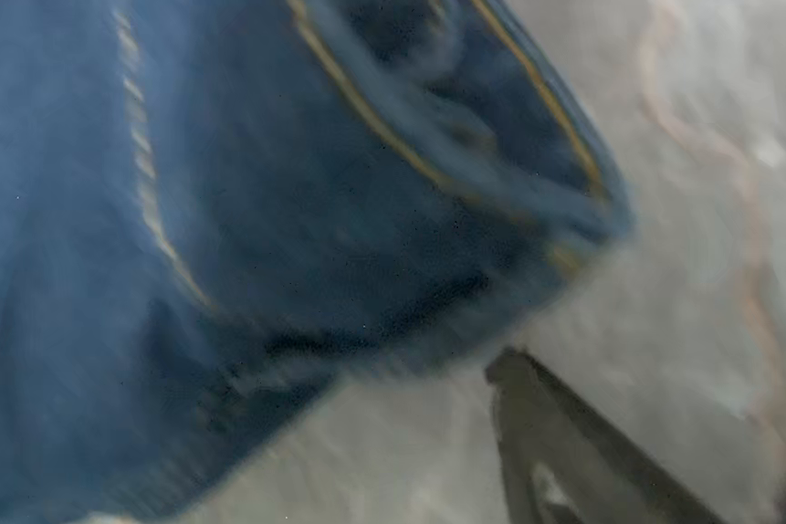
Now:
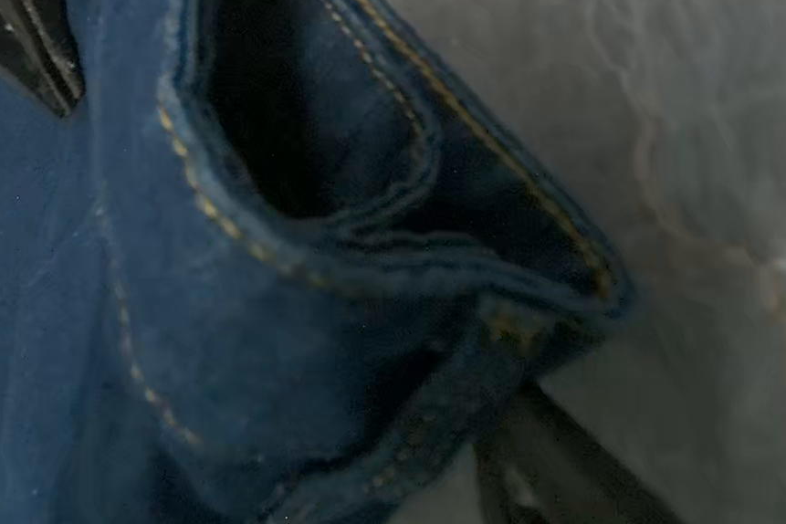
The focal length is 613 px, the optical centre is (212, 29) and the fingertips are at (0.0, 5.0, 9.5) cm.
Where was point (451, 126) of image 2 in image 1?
[468, 10]
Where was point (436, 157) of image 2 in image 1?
[460, 37]
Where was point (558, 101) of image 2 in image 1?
out of view
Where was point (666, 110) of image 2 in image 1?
[683, 8]
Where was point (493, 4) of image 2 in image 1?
out of view
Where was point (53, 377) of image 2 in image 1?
[8, 234]
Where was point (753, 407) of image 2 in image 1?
[708, 279]
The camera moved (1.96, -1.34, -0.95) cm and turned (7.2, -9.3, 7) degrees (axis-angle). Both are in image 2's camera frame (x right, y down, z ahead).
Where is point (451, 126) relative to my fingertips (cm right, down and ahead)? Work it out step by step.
Same point in image 1: (468, 10)
Lens distortion: small
Without the rotation = (468, 10) rotated by (-7.2, 9.3, -7) degrees = (595, 49)
Disparity in x = 595 - 451 = 144 px
Pixels from centre = 595 - 212 = 383 px
Depth = (focal length * move right - pixels from centre * move ahead) / disparity = (613 * 1.96 - 383 * (-0.95)) / 144 = (1201.48 - (-363.85)) / 144 = 1565.33 / 144 = 10.9 cm
Right of the camera = (x - centre x) * depth / focal length = (451 - 212) * 10.9 / 613 = 4.2 cm
Down from the camera = (y - centre y) * depth / focal length = (126 - 29) * 10.9 / 613 = 1.7 cm
From the fingertips = (right, down, depth) - fingertips = (4.2, 1.7, 10.9) - (0.0, 5.0, 9.5) = (4.2, -3.3, 1.4) cm
If I closed now, would that point be between the fingertips? no
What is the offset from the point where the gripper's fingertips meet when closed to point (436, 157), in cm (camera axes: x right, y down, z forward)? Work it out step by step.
Same point in image 1: (460, 37)
Lens distortion: small
Without the rotation = (460, 37) rotated by (-7.2, 9.3, -7) degrees = (591, 79)
Disparity in x = 591 - 436 = 155 px
Pixels from centre = 591 - 212 = 379 px
Depth = (focal length * move right - pixels from centre * move ahead) / disparity = (613 * 1.96 - 379 * (-0.95)) / 155 = (1201.48 - (-360.05)) / 155 = 1561.53 / 155 = 10.1 cm
Right of the camera = (x - centre x) * depth / focal length = (436 - 212) * 10.1 / 613 = 3.7 cm
Down from the camera = (y - centre y) * depth / focal length = (157 - 29) * 10.1 / 613 = 2.1 cm
From the fingertips = (right, down, depth) - fingertips = (3.7, 2.1, 10.1) - (0.0, 5.0, 9.5) = (3.7, -2.9, 0.6) cm
If I closed now, would that point be between the fingertips? no
